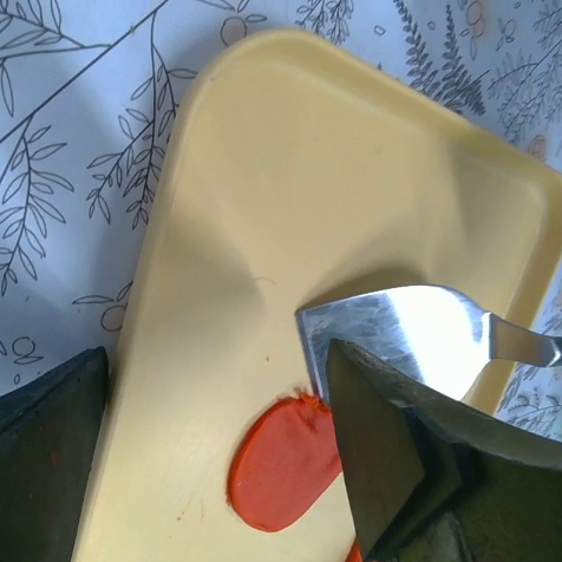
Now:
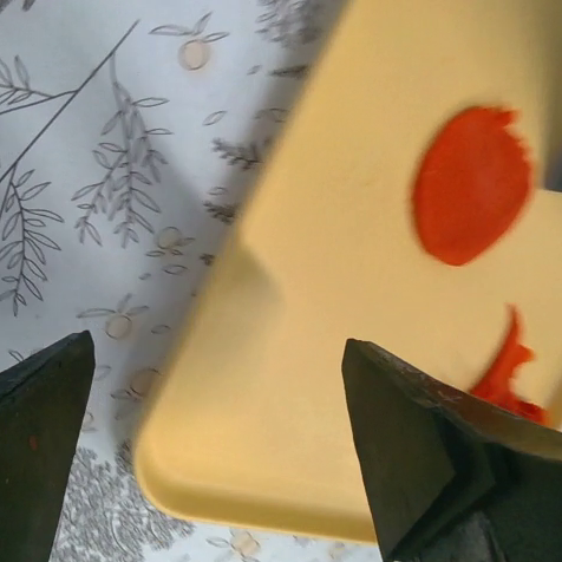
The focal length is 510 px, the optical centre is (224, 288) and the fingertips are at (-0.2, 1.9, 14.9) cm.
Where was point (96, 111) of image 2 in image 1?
[128, 72]
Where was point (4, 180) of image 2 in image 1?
[15, 132]
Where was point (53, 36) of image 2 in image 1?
out of view
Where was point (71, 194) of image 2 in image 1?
[87, 160]
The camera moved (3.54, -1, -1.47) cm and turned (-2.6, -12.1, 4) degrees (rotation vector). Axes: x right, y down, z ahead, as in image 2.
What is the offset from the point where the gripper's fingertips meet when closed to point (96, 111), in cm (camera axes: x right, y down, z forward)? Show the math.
Match in image 1: (128, 72)
Lens distortion: small
With the camera's turn undone = (128, 72) rotated by (2.6, 12.1, -4) degrees = (220, 52)
Disparity in x = 220 - 96 = 124 px
Pixels from centre = 220 - 224 = -4 px
Depth = (focal length × move right - pixels from centre × move ahead) / disparity = (510 × 3.54 - (-4) × (-1.47)) / 124 = (1805.4 - 5.88) / 124 = 1799.52 / 124 = 14.5 cm
Right of the camera = (x - centre x) × depth / focal length = (96 - 224) × 14.5 / 510 = -3.6 cm
Down from the camera = (y - centre y) × depth / focal length = (111 - 288) × 14.5 / 510 = -5.0 cm
Offset = (right, down, depth) - fingertips = (-3.6, -5.0, 14.5) - (-0.2, 1.9, 14.9) = (-3.4, -6.9, -0.4) cm
Between the fingers? no
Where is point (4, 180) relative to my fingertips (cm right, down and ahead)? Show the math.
Match in image 1: (15, 132)
Lens distortion: small
With the camera's turn undone = (15, 132) rotated by (2.6, 12.1, -4) degrees = (120, 128)
Disparity in x = 120 - 4 = 116 px
Pixels from centre = 120 - 224 = -104 px
Depth = (focal length × move right - pixels from centre × move ahead) / disparity = (510 × 3.54 - (-104) × (-1.47)) / 116 = (1805.4 - 152.88) / 116 = 1652.52 / 116 = 14.2 cm
Right of the camera = (x - centre x) × depth / focal length = (4 - 224) × 14.2 / 510 = -6.1 cm
Down from the camera = (y - centre y) × depth / focal length = (180 - 288) × 14.2 / 510 = -3.0 cm
Offset = (right, down, depth) - fingertips = (-6.1, -3.0, 14.2) - (-0.2, 1.9, 14.9) = (-5.9, -4.9, -0.7) cm
Between the fingers? no
